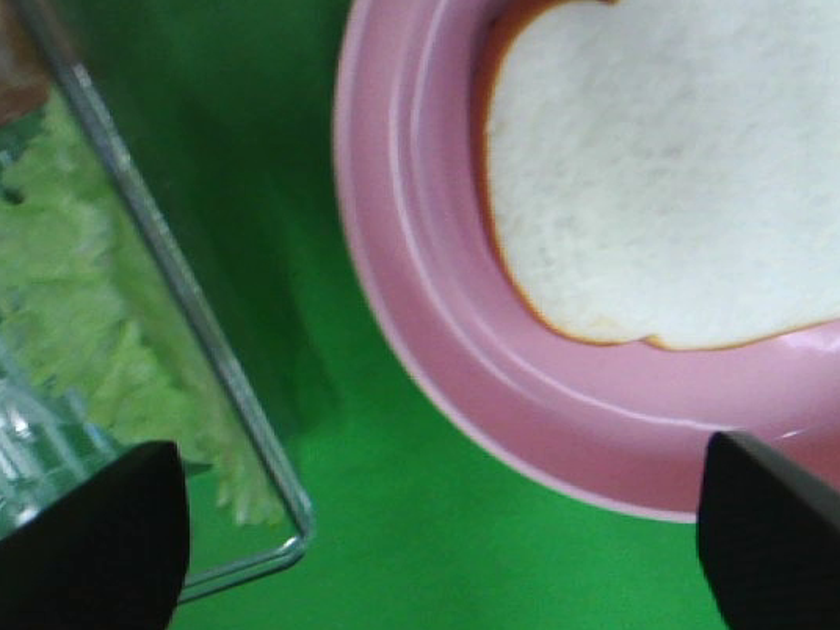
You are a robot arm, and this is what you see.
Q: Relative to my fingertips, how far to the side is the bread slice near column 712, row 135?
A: right by 6.5cm
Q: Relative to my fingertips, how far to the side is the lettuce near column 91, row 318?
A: left by 9.5cm
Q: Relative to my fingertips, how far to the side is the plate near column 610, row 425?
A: right by 5.1cm
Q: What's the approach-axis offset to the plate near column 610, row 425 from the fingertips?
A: 9.5cm
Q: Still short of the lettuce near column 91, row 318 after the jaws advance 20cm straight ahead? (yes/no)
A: no
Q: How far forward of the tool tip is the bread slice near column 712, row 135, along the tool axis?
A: 8.2cm
